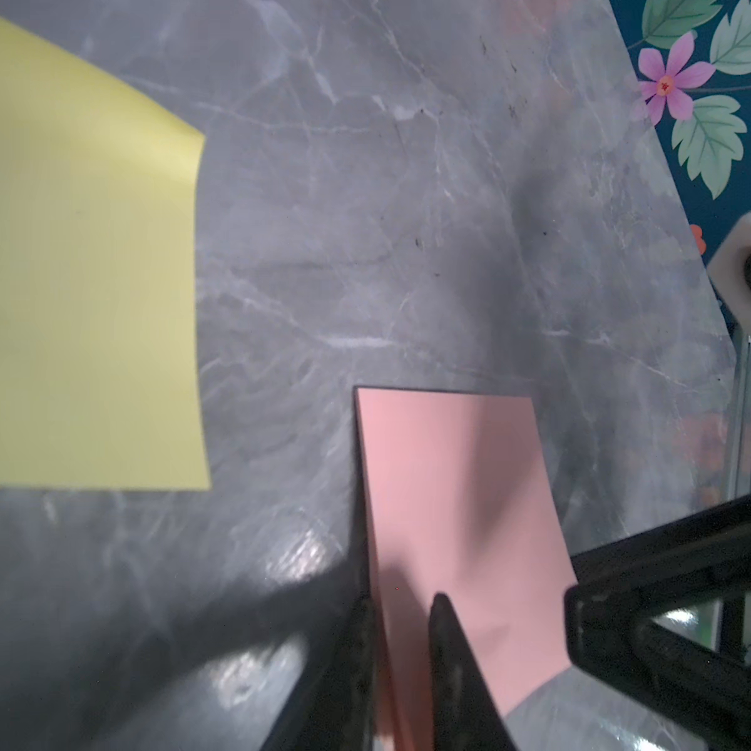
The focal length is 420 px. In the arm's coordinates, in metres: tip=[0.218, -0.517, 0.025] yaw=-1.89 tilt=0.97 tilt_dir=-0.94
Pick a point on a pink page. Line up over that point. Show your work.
Pink page: at (465, 536)
Going straight down, the gripper lands at: (389, 609)
Gap right in the picture ≈ 0.022 m
Gap up in the picture ≈ 0.015 m
Picture right, in the arm's axes = (cos(yaw), sin(yaw)) = (cos(-1.89), sin(-1.89)) = (-0.314, -0.949)
Picture up, in the arm's axes = (-sin(yaw), cos(yaw)) = (0.949, -0.314)
Move = gap right * picture right + gap up * picture up = 0.022 * (-0.314, -0.949) + 0.015 * (0.949, -0.314) = (0.007, -0.026) m
New position = tip + move = (0.218, -0.517) + (0.007, -0.026) = (0.225, -0.543) m
Distance to move = sqrt(0.007^2 + (-0.026)^2) = 0.027 m
Lined up already (within 0.02 m)? 0.027 >= 0.02, so no
